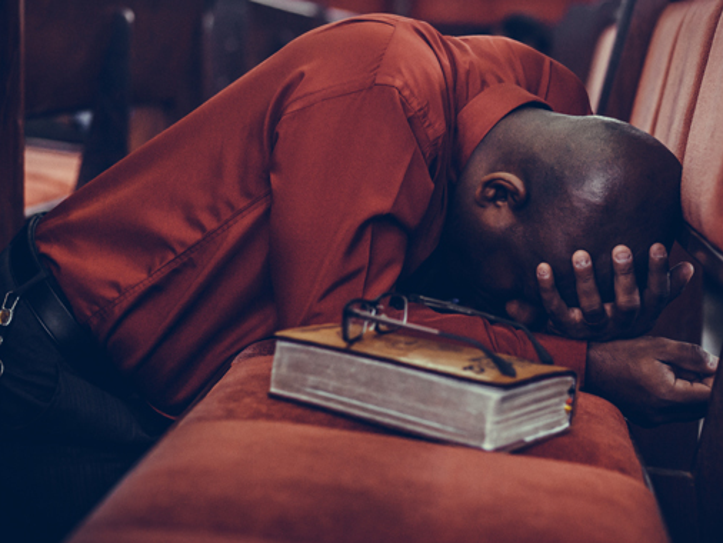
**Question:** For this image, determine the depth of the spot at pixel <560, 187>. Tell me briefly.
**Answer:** 79.0 cm, roughly.

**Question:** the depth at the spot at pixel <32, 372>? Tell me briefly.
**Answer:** I'd say 81.1 cm.

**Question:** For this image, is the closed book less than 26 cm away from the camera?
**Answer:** nope

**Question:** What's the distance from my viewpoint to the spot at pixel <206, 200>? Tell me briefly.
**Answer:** Close to 82.1 cm.

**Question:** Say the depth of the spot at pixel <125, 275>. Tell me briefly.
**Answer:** It's roughly 82.5 cm from the lens.

